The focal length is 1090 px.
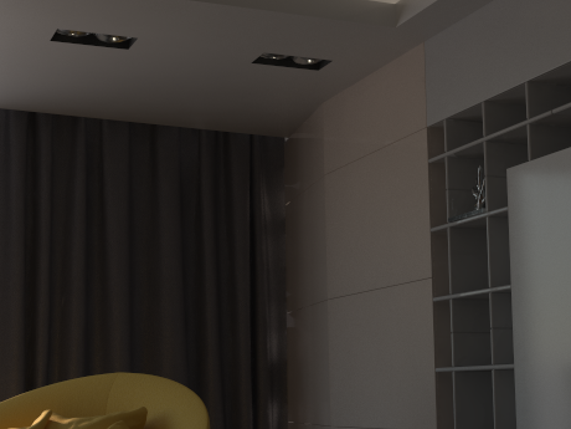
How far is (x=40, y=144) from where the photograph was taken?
644 centimetres

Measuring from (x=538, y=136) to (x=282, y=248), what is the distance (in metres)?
3.00

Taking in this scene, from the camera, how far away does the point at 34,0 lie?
457 cm

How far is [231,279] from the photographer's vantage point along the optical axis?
6.91 meters

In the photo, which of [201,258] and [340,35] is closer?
[340,35]

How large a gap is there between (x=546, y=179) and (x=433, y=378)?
46.7 inches

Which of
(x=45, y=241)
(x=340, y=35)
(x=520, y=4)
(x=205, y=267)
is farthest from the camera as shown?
(x=205, y=267)

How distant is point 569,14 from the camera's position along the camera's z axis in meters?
4.09

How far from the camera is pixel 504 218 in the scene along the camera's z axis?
4.57 m

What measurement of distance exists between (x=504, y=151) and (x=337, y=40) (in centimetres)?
99

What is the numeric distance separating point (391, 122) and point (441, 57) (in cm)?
53

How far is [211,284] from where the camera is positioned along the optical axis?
6.77 metres

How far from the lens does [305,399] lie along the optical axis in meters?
6.48

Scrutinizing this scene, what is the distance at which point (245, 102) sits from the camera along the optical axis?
20.3ft

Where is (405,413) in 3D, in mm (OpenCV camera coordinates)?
(570, 946, 5128)

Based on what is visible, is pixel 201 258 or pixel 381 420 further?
pixel 201 258

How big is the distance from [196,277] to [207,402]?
2.55 feet

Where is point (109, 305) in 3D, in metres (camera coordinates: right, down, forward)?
(-1.03, 0.54, 6.49)

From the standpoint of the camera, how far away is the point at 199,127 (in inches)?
265

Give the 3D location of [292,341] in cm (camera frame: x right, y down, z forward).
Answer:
(4, 80, 686)

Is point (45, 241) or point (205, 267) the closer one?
point (45, 241)

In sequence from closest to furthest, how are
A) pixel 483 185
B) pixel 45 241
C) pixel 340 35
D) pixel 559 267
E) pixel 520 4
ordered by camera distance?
pixel 559 267
pixel 520 4
pixel 483 185
pixel 340 35
pixel 45 241

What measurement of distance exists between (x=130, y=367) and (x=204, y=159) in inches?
53.5
